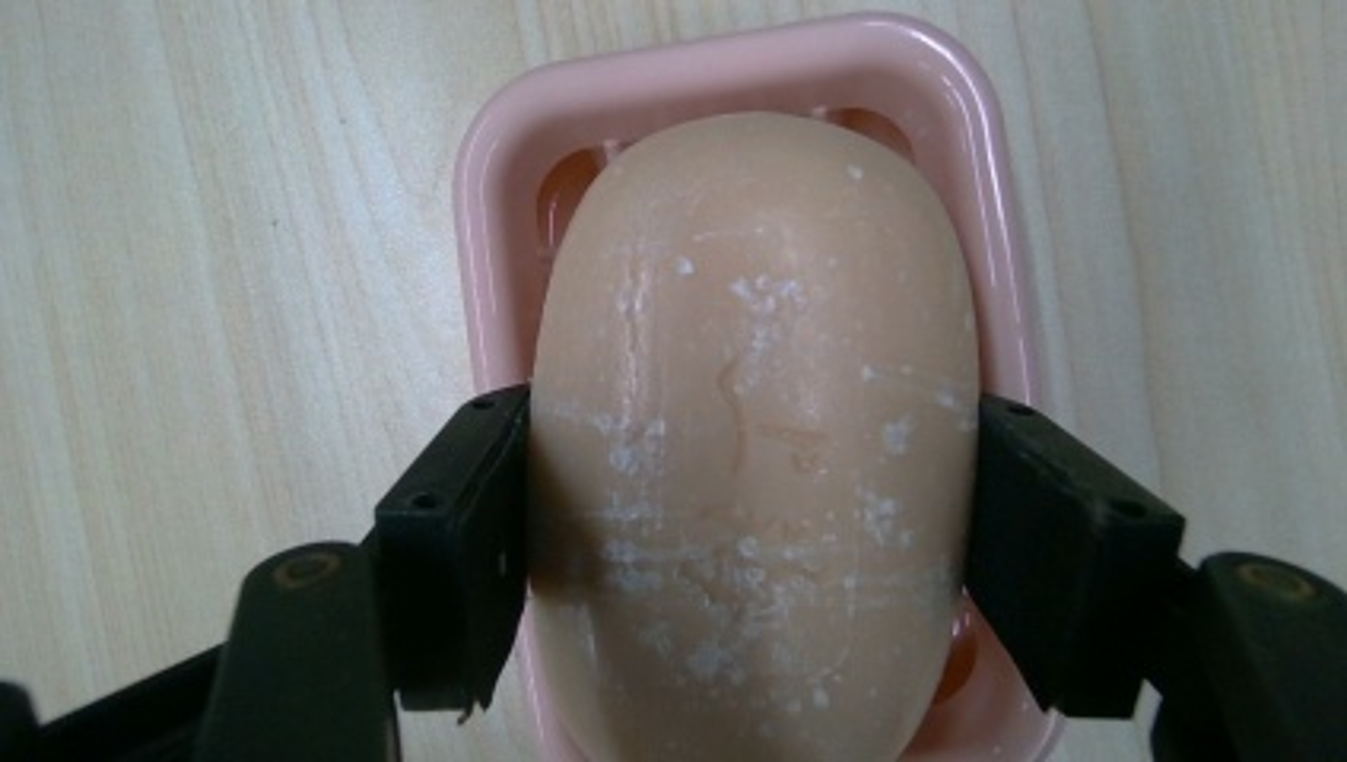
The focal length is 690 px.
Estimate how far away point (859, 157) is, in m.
0.07
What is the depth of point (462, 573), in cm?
6.3
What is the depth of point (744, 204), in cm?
7.0
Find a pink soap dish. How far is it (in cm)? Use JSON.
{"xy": [872, 71], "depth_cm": 10.3}
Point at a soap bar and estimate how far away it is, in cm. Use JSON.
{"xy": [754, 433], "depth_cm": 6.8}
